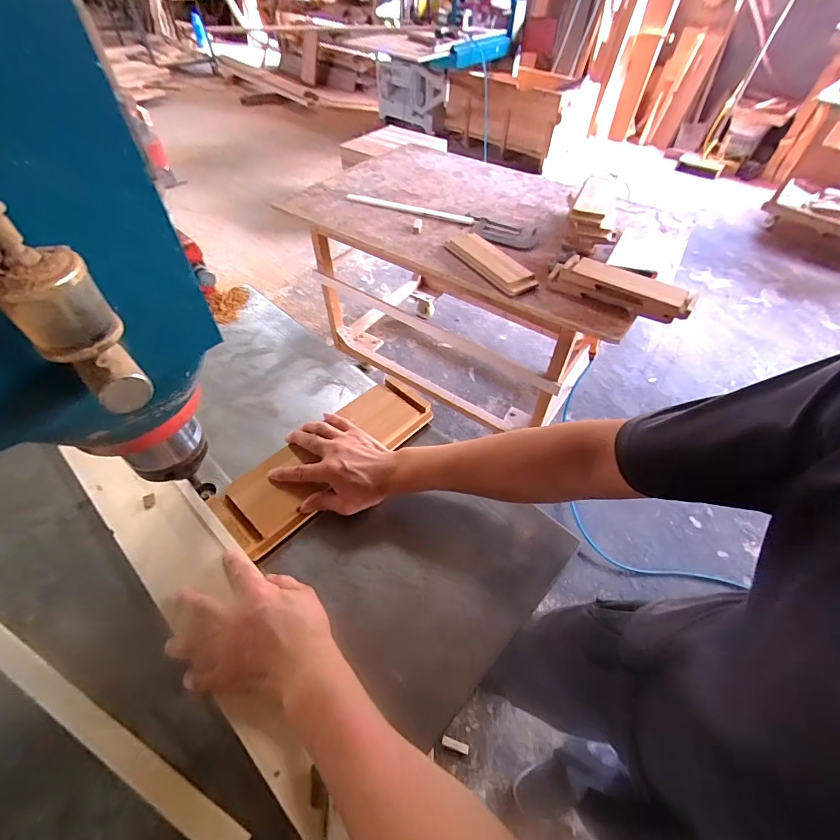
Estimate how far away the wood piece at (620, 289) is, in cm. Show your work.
Edges: (552, 269), (692, 310)
Actual span ≈ 36.1 cm
Span in pixels = √((692 − 552)² + (310 − 269)²) = 146 px
Focal length ≈ 400 px
Depth = focal length × actual span / span in pixels = 400 × 36.1 / 146 = 98.9 cm
